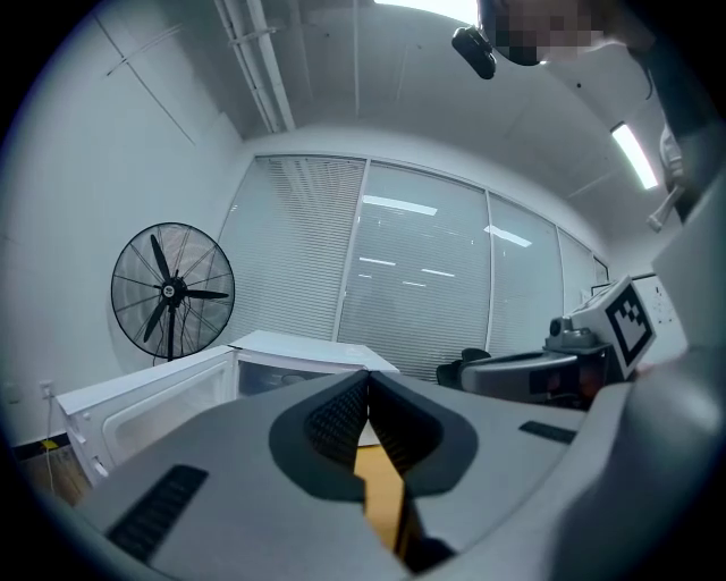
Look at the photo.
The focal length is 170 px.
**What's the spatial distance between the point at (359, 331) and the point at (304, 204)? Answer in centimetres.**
100.3 centimetres

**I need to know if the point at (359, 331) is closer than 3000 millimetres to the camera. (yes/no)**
yes

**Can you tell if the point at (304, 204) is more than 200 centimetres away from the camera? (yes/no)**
no

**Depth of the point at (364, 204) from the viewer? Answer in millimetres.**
1186 millimetres

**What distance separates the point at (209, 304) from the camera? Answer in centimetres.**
87.9 centimetres

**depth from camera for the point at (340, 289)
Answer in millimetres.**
1088 millimetres

